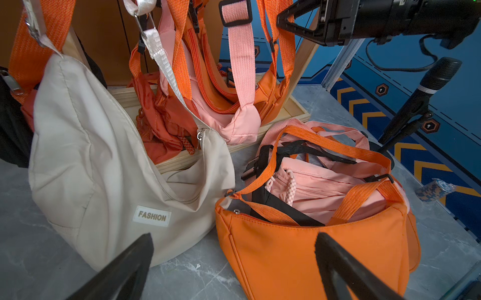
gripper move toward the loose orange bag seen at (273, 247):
5.4 centimetres right, 13.9 centimetres down, 9.1 centimetres forward
